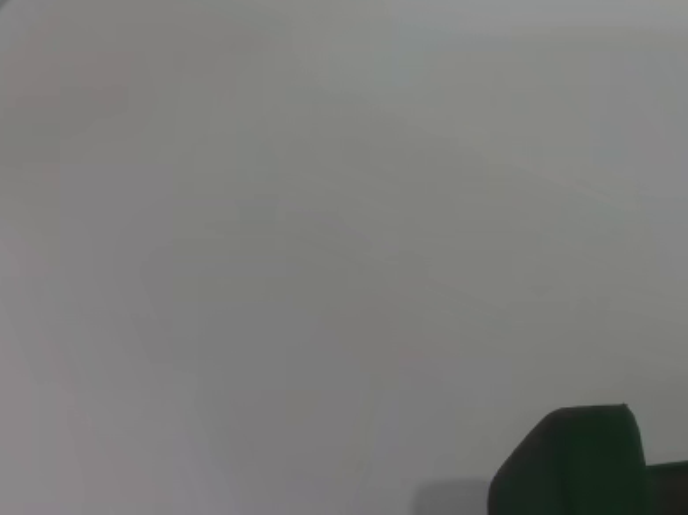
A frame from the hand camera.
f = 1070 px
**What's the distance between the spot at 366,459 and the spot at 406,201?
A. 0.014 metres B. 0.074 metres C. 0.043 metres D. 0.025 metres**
B

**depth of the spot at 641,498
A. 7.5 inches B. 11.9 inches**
A

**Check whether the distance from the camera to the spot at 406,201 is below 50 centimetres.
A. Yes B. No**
A

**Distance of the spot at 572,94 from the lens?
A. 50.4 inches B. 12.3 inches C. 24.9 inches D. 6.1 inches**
B

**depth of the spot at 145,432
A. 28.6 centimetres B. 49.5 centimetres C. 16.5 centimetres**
A

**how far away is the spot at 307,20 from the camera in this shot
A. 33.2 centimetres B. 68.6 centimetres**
A

